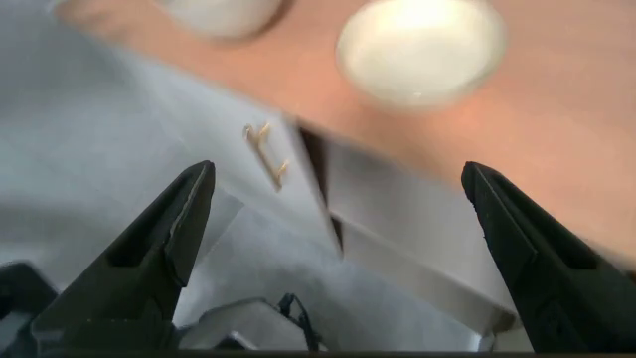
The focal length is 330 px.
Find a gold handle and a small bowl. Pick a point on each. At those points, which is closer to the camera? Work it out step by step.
Gold handle: pixel (254, 137), depth ≈ 43.9 cm
Small bowl: pixel (420, 49), depth ≈ 31.4 cm
Depths: 31.4 < 43.9
Closer to the camera: small bowl
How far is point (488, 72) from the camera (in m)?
0.280
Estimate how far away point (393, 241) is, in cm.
58.2
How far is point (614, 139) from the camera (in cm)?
23.3
